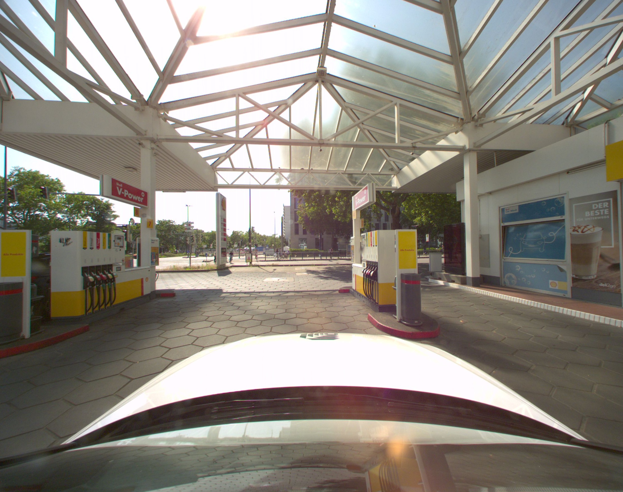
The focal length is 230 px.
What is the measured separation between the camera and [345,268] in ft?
58.7

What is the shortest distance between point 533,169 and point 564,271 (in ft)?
9.91

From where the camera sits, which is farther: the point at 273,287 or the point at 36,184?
the point at 36,184

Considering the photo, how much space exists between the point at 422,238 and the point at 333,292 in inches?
2639

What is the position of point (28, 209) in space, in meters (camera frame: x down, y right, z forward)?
(-6.75, -55.16, 44.75)

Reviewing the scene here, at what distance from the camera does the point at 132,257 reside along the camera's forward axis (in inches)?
262

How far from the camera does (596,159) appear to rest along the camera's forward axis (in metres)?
5.50

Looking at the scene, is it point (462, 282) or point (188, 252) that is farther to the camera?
point (188, 252)

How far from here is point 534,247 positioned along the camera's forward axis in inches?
282

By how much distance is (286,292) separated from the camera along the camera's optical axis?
8.32 metres

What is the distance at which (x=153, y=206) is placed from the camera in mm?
7343

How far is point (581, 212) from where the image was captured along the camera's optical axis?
594cm

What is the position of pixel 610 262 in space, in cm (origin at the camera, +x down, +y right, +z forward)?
(40, 685, 542)

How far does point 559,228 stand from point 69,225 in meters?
81.2

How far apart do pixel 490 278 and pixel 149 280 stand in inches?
454

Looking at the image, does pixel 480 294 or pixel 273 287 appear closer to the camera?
pixel 480 294

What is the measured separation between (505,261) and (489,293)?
166 cm

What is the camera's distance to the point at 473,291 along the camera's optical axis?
7.91 metres

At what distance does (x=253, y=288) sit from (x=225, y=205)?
42.9 ft

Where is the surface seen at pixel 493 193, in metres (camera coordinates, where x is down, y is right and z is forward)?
(-1.84, 6.46, 8.48)

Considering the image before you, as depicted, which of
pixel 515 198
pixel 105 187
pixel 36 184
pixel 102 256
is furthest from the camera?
pixel 36 184

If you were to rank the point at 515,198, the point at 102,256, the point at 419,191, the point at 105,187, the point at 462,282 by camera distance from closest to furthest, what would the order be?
the point at 102,256 → the point at 105,187 → the point at 515,198 → the point at 462,282 → the point at 419,191

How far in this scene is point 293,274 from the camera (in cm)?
1446
